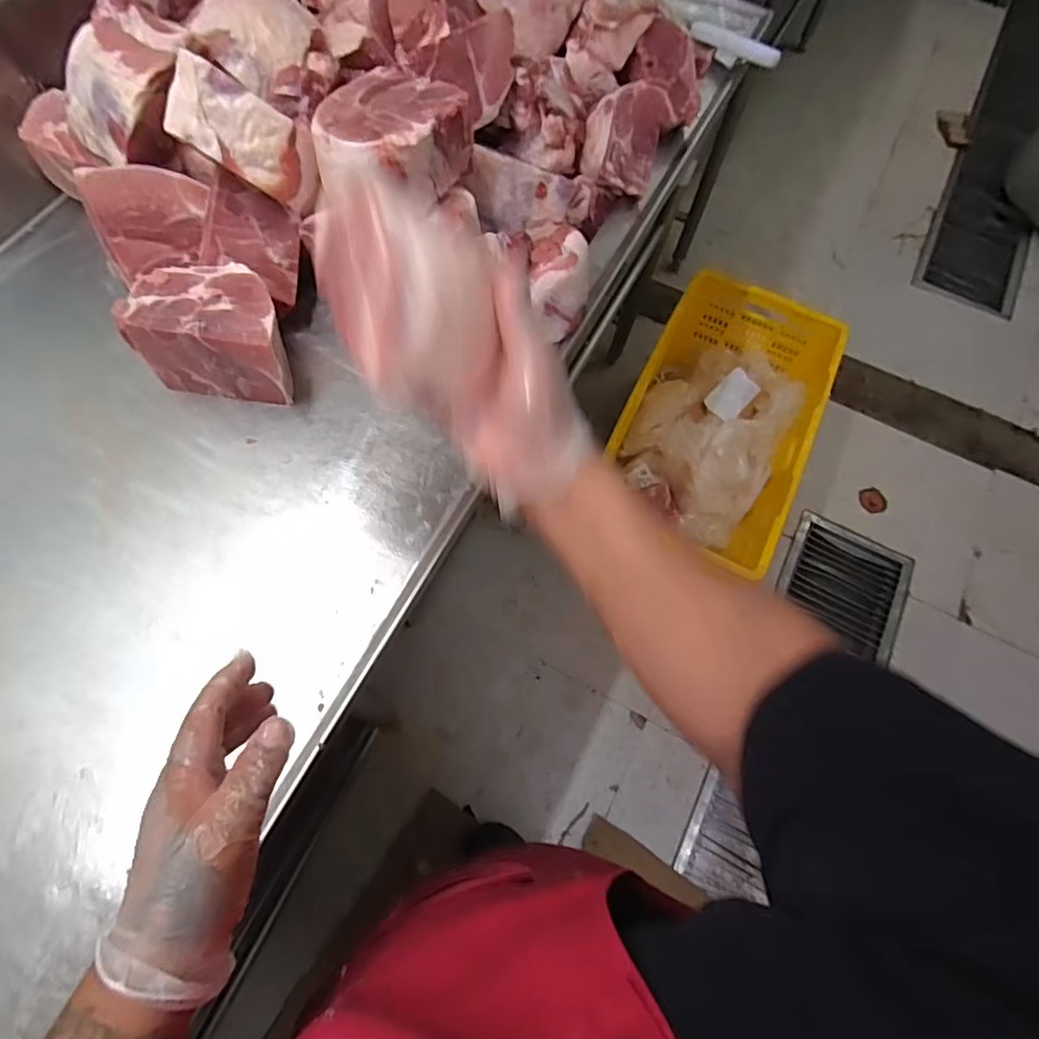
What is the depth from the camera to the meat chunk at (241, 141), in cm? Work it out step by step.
Opposite edges: (180, 50), (300, 213)
Actual size across the line of sight ≈ 20.1 cm
Size in the image = √((300 - 180)² + (213 - 50)²) = 202 px
Focal length ≈ 570 px
Distance = focal length · actual size / size in the image = 570 · 20.1 / 202 = 56.7 cm
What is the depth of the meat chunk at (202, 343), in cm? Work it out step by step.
Opposite edges: (120, 334), (281, 335)
Actual size across the line of sight ≈ 17.0 cm
Size in the image = √((281 - 120)² + (335 - 334)²) = 161 px
Distance = focal length · actual size / size in the image = 570 · 17.0 / 161 = 60.2 cm
